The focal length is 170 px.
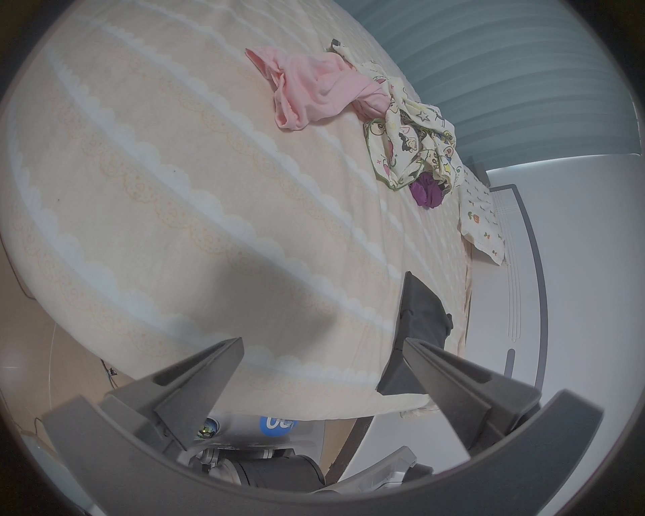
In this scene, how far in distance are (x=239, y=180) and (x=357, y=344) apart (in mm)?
206

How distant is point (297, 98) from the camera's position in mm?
130

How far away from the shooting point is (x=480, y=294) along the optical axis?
736 millimetres

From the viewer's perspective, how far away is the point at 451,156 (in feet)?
0.930

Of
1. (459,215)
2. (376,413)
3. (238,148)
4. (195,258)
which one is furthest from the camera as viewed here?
(459,215)

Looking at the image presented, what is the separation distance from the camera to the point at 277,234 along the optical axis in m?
0.138

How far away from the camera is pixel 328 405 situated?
0.519 ft

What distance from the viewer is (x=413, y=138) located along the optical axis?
25.4 centimetres

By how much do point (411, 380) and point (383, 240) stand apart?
0.764 feet

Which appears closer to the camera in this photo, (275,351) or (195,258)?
(195,258)

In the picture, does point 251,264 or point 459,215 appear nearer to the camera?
point 251,264

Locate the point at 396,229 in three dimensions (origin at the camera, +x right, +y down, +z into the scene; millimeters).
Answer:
(122, -47, 269)

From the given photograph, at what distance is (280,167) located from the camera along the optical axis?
5.66 inches

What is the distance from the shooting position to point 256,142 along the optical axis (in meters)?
0.129

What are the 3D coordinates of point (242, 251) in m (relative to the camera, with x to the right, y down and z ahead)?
(-0.057, -0.005, 0.118)

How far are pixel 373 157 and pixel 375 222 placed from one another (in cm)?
10.6

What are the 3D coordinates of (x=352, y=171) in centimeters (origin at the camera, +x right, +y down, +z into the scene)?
(3.9, -11.1, 20.6)

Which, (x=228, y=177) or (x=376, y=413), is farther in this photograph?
(x=376, y=413)

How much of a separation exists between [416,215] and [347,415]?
37.1cm

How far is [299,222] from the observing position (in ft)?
0.502

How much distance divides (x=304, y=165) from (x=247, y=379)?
19.5 centimetres

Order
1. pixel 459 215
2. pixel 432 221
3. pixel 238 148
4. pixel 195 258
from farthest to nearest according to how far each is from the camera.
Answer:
pixel 459 215
pixel 432 221
pixel 238 148
pixel 195 258

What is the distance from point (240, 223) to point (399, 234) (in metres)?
0.247
